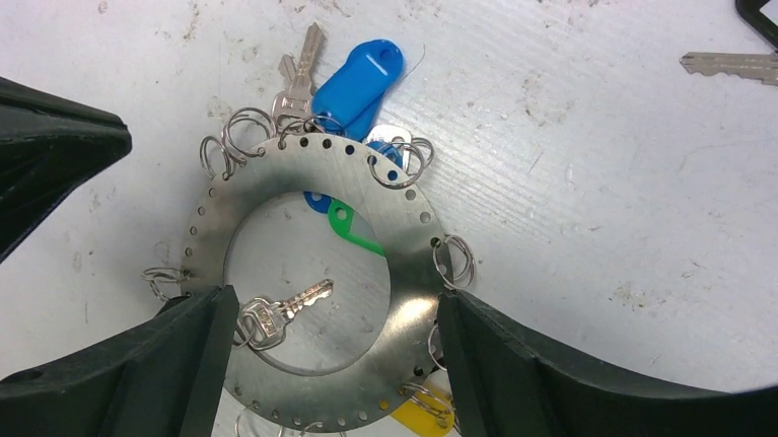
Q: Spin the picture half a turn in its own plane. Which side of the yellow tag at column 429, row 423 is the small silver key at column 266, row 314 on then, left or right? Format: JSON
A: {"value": "right"}
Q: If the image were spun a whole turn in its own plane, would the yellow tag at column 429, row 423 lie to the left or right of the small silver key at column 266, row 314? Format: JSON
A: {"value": "right"}
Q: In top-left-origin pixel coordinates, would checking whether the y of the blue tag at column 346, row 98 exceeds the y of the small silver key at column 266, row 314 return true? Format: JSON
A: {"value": "no"}
